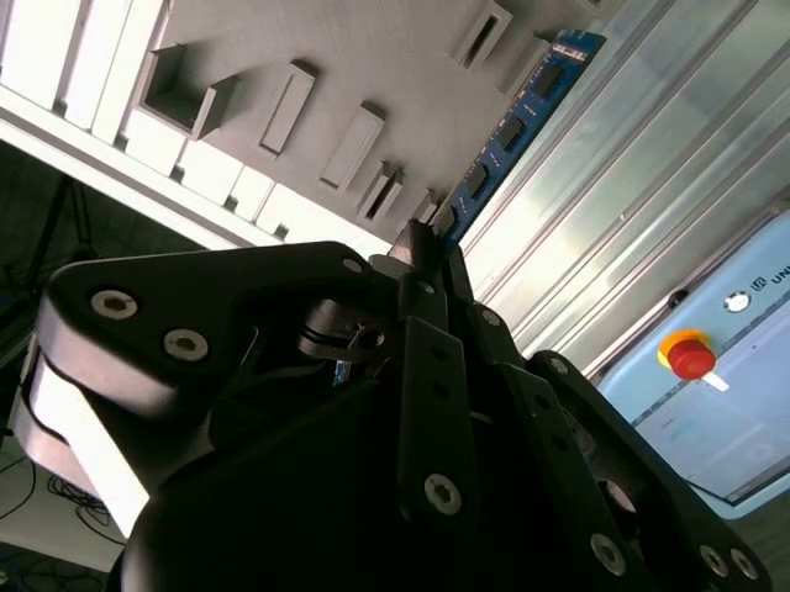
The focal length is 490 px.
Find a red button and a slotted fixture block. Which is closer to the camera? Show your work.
Red button: at (693, 360), depth ≈ 34.4 cm
Slotted fixture block: at (190, 111), depth ≈ 29.3 cm
Comparison: 29.3 < 34.4
Closer: slotted fixture block
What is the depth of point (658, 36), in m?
0.284
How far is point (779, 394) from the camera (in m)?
0.387
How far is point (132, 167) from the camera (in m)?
0.333
